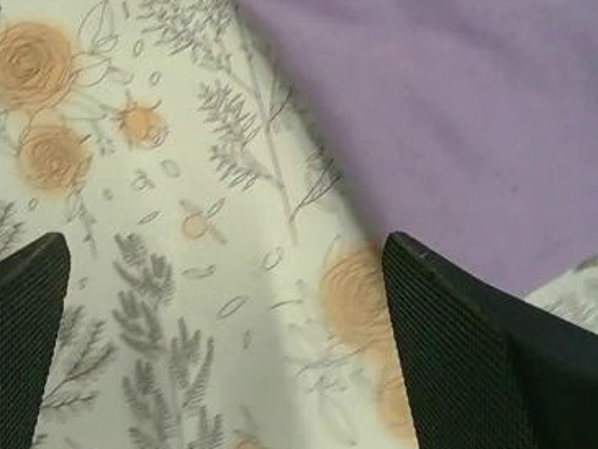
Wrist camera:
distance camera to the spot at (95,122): 10.0 inches
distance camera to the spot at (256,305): 10.0 inches
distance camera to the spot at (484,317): 3.9 inches
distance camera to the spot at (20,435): 4.6 inches
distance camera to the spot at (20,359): 4.5 inches
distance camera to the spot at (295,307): 10.1 inches
